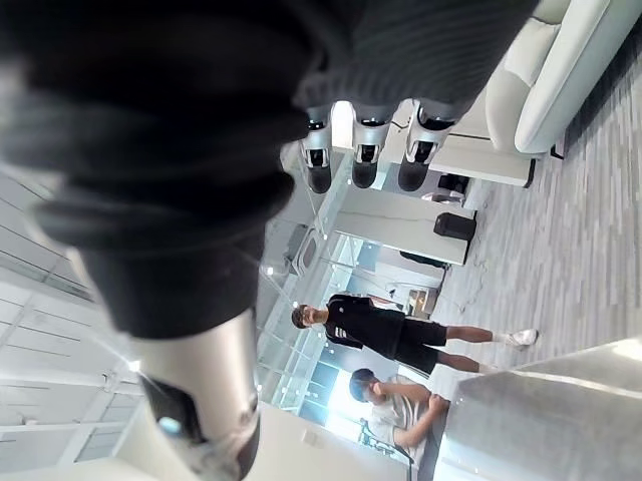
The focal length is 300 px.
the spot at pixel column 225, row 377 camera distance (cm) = 7.7
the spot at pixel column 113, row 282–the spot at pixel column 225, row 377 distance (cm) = 3.5
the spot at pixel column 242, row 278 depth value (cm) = 7.1
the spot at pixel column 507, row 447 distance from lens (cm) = 28.4
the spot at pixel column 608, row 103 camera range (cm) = 118.5
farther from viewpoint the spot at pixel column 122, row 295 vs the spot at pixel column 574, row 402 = spot at pixel column 574, row 402
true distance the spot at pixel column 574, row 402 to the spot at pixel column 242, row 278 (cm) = 26.1
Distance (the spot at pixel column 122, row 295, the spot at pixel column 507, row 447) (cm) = 35.8
